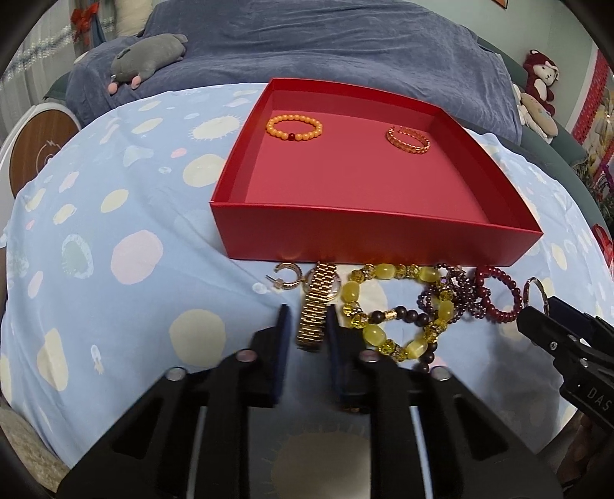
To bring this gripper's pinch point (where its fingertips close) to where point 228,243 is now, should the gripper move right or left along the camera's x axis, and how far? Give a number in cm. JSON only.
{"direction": "left", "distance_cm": 4.5}

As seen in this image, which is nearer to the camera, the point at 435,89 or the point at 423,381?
the point at 423,381

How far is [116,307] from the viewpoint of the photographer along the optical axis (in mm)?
112

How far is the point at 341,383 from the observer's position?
6.9cm

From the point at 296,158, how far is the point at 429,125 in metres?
0.225

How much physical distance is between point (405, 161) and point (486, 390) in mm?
229

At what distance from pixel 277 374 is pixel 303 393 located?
4.0 centimetres

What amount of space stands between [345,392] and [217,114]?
33.6cm

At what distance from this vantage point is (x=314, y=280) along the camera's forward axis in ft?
0.440

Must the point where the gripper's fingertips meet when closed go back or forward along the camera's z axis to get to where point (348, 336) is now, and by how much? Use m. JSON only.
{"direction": "back", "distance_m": 0.036}

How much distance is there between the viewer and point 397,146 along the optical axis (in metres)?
0.246

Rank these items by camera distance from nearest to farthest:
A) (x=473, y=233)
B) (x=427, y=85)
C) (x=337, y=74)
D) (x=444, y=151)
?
(x=473, y=233) → (x=444, y=151) → (x=337, y=74) → (x=427, y=85)

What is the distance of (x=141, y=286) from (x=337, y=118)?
0.284 meters

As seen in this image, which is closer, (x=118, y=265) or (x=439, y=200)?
(x=118, y=265)

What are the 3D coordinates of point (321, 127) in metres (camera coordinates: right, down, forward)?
(0.016, -0.139, 0.243)

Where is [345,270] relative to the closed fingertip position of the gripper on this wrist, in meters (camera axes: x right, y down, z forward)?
(0.024, -0.022, 0.016)

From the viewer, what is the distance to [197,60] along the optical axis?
0.711m

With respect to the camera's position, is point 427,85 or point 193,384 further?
point 427,85

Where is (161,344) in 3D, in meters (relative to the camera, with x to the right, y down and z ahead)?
(-0.081, 0.053, 0.106)

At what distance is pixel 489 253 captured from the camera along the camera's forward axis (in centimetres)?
13.8

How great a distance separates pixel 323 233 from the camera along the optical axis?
12.1 cm

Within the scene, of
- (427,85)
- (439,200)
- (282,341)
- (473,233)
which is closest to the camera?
(282,341)

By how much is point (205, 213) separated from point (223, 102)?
24.6 cm

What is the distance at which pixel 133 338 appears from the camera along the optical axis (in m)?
0.104

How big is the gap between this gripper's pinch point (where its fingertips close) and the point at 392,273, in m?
0.058

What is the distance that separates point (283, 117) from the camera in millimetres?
254

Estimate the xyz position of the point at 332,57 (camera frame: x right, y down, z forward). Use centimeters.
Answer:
(11.0, -82.6, 76.2)
